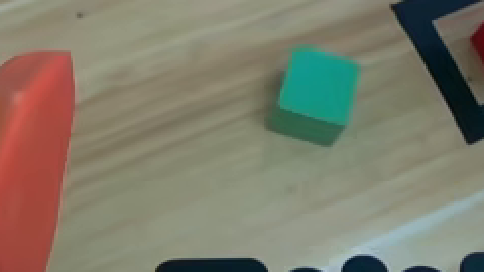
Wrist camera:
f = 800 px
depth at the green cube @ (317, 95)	44.6 centimeters.
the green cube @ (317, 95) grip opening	4.2 centimeters.
